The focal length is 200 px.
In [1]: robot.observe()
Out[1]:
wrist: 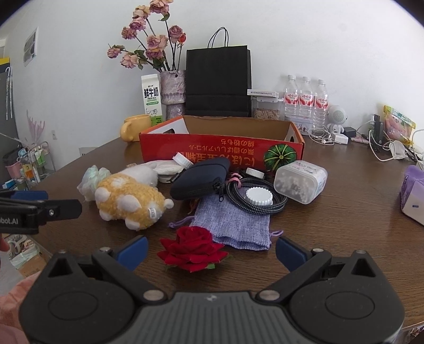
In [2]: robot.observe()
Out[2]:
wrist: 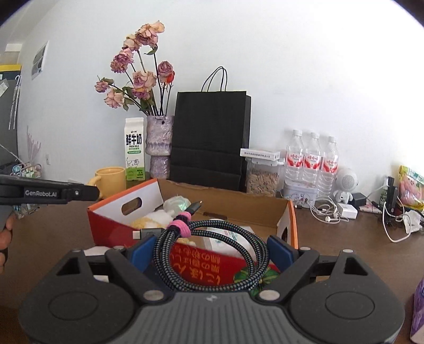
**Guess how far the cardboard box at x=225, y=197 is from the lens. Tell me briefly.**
Maybe 44.4 centimetres.

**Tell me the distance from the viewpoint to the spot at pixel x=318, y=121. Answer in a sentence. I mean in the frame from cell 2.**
I'd say 58.6 centimetres.

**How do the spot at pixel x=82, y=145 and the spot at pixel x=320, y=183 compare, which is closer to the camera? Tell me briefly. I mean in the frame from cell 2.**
The spot at pixel x=320, y=183, it seems.

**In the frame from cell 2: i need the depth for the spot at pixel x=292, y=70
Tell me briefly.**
Estimated at 56.1 centimetres.

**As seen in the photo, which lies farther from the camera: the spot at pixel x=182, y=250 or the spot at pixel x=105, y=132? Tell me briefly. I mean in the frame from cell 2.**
Farther: the spot at pixel x=105, y=132

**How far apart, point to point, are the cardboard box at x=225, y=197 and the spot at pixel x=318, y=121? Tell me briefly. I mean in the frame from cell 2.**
About 44.9 centimetres apart.

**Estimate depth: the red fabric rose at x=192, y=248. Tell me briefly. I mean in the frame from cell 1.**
About 16.6 centimetres.

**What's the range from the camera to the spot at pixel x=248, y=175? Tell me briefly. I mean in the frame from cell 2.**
64.0 centimetres.

